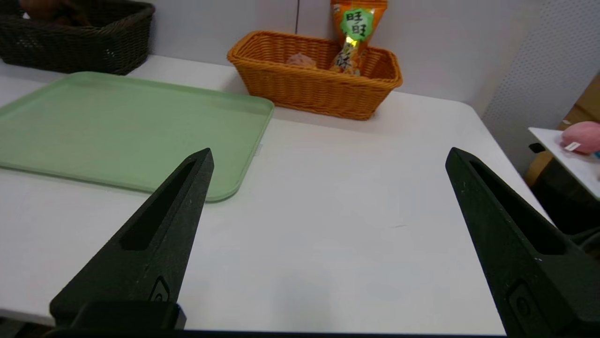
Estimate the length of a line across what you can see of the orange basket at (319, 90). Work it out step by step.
Real size ≈ 26.3 cm
Edge pixels: (228, 60), (393, 88)
Apparent size = √((393 - 228)² + (88 - 60)²) = 167 px
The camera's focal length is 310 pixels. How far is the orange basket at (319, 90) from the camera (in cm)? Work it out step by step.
Depth = focal length × real size / apparent size = 310 × 26.3 / 167 = 48.8 cm
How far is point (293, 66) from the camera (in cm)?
48.0
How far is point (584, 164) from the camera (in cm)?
100.2
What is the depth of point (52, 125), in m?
0.437
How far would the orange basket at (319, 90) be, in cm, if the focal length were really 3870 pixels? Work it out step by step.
Depth = focal length × real size / apparent size = 3870 × 26.3 / 167 = 609.5 cm
